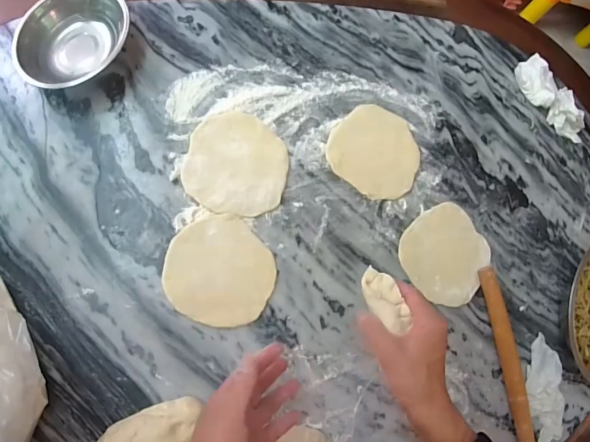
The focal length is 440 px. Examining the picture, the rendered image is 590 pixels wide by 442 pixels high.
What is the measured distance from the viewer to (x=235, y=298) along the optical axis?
1.541 feet

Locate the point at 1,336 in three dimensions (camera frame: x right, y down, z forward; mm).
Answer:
(-305, 123, 376)

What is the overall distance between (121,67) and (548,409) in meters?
0.727

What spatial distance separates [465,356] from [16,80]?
26.87 inches

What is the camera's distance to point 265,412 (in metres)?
0.375

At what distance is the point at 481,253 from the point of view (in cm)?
52.7

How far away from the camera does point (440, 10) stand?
0.588 m

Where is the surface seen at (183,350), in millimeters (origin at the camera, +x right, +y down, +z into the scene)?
(-120, 142, 456)

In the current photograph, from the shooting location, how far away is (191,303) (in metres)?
0.463

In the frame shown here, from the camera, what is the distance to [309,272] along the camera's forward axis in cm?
49.0

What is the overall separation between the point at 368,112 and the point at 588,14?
65.31 inches

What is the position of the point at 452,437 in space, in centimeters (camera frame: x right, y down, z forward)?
(13.7, 18.6, 32.8)

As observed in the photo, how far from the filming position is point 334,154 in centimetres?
51.5

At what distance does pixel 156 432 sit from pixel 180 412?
35 millimetres

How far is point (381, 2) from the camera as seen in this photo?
1.873ft

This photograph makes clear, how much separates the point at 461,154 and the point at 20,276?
22.57 inches

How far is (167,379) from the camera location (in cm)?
44.6
